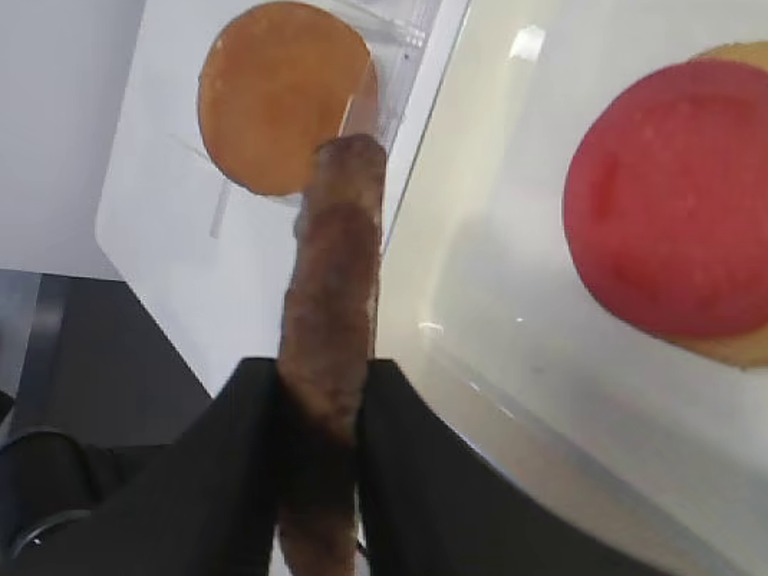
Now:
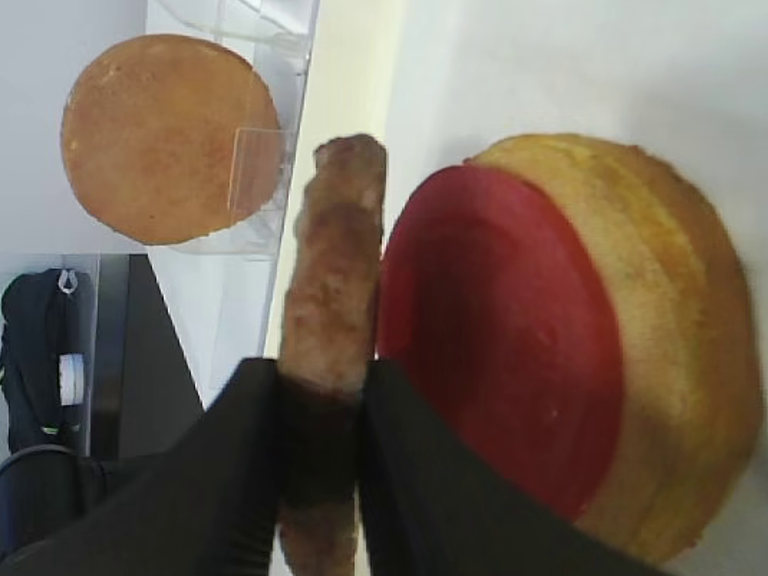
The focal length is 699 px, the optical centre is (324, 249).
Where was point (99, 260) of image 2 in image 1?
[39, 282]
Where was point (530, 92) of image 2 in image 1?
[701, 32]
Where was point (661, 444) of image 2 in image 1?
out of view
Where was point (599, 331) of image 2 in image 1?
out of view
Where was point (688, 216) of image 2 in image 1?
out of view
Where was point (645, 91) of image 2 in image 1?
out of view
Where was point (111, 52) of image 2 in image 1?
[261, 9]
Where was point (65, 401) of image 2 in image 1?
out of view
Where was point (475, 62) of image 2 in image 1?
[639, 18]
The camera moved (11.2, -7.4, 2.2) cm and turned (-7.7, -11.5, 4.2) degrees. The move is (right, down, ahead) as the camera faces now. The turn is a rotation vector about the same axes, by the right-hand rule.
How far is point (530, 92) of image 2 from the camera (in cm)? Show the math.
Match in image 1: (701, 32)
Lens distortion: small
Corrected for the turn = (701, 32) rotated by (7.7, 11.5, -4.2) degrees = (914, -158)
Parallax in x = 914 - 530 = 384 px
Pixels from centre = 914 - 324 = 590 px
Depth = (focal length * move right - pixels from centre * move ahead) / parallax = (699 * 11.2 - 590 * 2.2) / 384 = (7828.8 - 1298) / 384 = 6530.8 / 384 = 17.0 cm
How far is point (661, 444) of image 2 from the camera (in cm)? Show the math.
Match in image 1: out of view, so can't triangulate
Estimated depth ~ 12.0 cm
